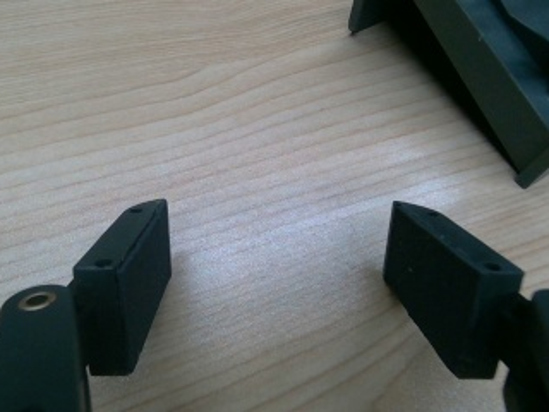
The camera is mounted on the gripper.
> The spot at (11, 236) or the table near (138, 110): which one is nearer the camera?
The spot at (11, 236)
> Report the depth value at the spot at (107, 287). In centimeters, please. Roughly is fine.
6 centimeters
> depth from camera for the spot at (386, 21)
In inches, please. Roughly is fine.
7 inches
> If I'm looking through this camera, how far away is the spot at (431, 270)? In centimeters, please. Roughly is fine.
8 centimeters
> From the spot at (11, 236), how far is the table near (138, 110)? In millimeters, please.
60 millimeters
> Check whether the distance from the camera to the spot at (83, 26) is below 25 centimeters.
Yes
